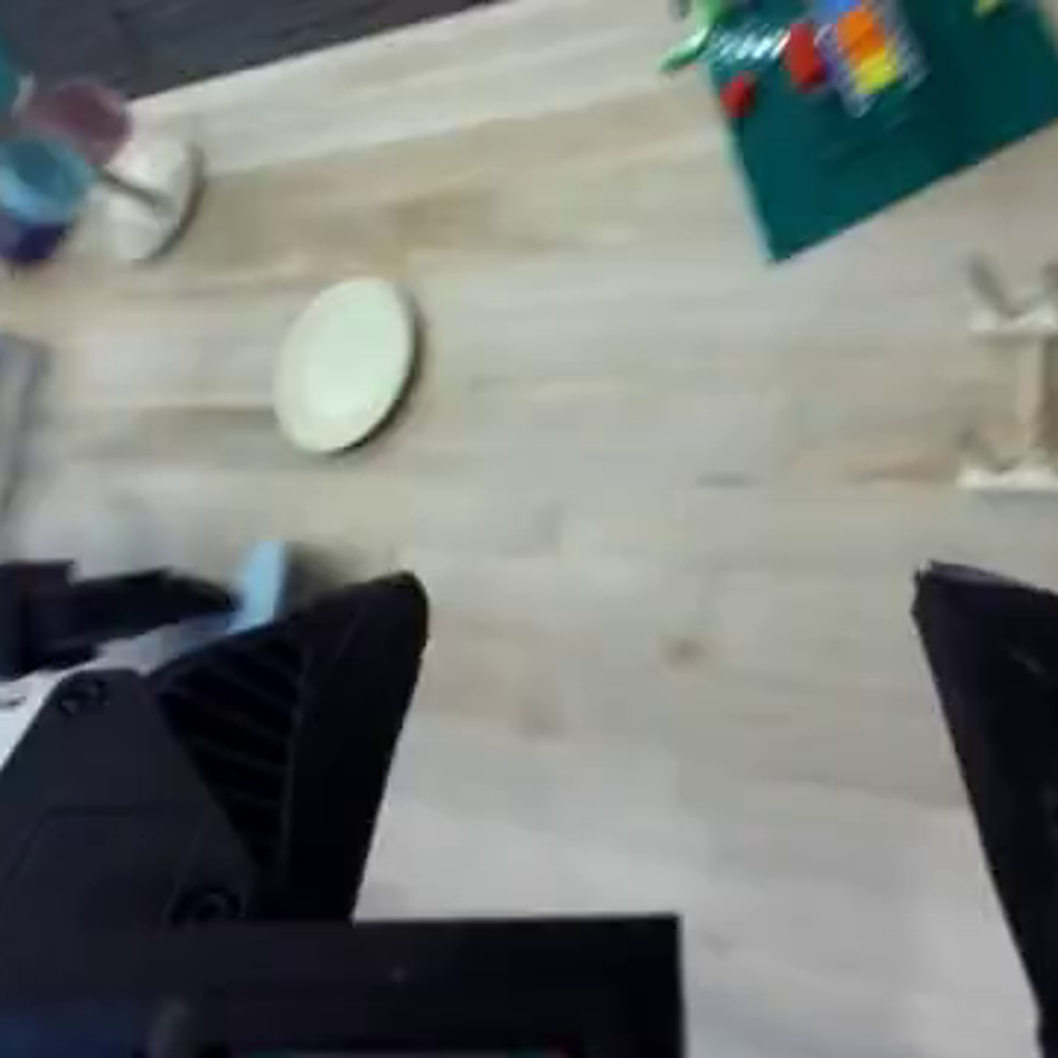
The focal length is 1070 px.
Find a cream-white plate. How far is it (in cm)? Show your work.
Pixel: (345, 357)
Endpoints: (303, 449), (386, 283)
Size in the image = √((386 - 303)² + (449 - 283)²) = 186 px
Real size ≈ 11.5 cm
Distance = focal length · real size / size in the image = 1070 · 11.5 / 186 = 66.2 cm
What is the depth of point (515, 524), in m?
0.576
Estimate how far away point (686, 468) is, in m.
0.529
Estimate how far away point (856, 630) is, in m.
0.466
